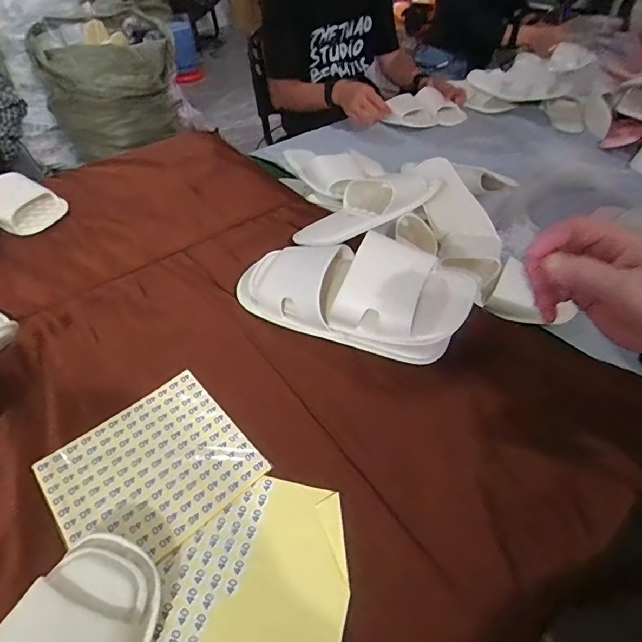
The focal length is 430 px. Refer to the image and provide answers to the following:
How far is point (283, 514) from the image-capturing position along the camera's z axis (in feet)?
1.24

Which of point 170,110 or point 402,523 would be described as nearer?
point 402,523

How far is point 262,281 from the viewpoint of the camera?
0.55 m

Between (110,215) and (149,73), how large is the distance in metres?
2.04

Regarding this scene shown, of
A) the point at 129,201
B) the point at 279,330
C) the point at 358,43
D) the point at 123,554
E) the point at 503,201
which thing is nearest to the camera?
the point at 123,554

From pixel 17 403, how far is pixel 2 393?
1.02 inches

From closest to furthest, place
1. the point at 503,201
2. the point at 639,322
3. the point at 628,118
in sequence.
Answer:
the point at 639,322
the point at 503,201
the point at 628,118

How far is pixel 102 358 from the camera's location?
520 mm

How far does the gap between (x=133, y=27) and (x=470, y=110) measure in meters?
2.00

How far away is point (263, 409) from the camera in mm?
453

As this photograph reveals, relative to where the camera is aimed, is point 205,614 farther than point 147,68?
No

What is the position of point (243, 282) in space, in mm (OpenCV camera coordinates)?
(-102, -50, 569)

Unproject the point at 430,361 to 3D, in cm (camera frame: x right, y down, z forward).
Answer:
(12.0, 4.5, 47.4)

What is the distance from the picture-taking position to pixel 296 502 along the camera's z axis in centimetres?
38.2

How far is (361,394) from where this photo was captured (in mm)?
463

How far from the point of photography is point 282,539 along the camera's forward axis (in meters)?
0.36

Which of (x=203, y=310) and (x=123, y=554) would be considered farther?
(x=203, y=310)

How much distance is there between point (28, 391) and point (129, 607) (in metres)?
0.28

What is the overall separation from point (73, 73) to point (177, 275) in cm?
229.0

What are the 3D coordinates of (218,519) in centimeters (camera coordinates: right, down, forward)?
(-9.0, 17.4, 37.9)

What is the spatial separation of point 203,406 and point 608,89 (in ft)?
4.30

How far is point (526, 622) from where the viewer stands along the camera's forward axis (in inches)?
12.63

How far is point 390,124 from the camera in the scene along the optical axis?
1249mm
